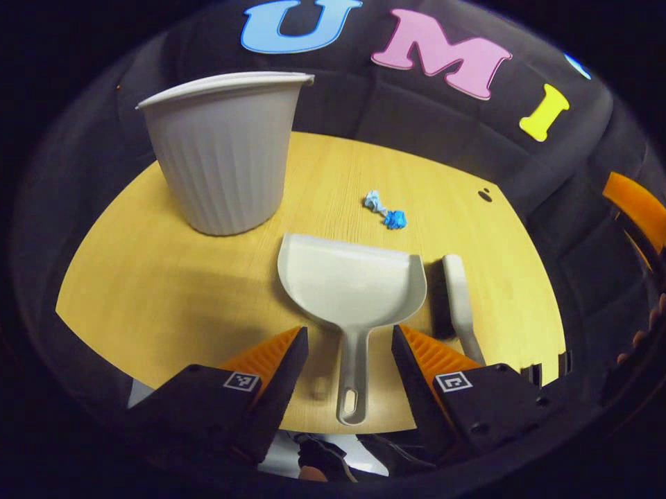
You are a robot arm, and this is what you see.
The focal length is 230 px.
From where the camera sits, does point <260, 400> lie nearer than point <272, 346>? Answer yes or no.

yes

which of point <422, 374> and point <266, 355> does the camera see from farther away

point <266, 355>

What's the depth to point <435, 360>?

91 mm

Order point <508, 378> and point <282, 351> by distance to the camera: which is closest?

point <508, 378>

Calculate the distance from point <508, 378> to point <266, 355>.

121 mm

how far point <435, 360> from point <422, 374>

14 mm

